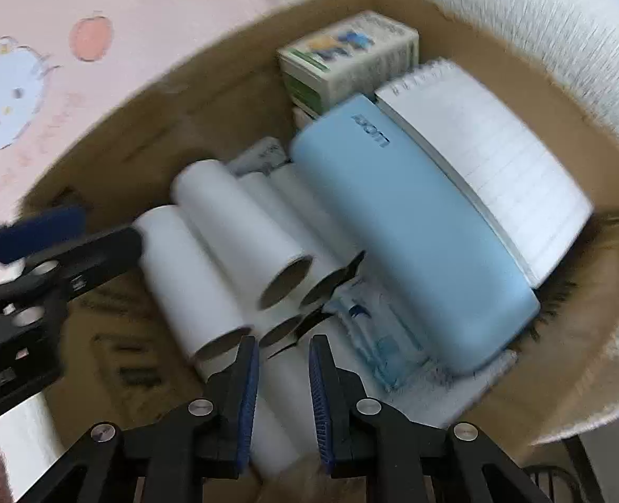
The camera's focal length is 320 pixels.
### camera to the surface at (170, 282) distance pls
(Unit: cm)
18.5

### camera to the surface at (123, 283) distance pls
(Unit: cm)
20.1

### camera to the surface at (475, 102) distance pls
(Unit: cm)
17.2

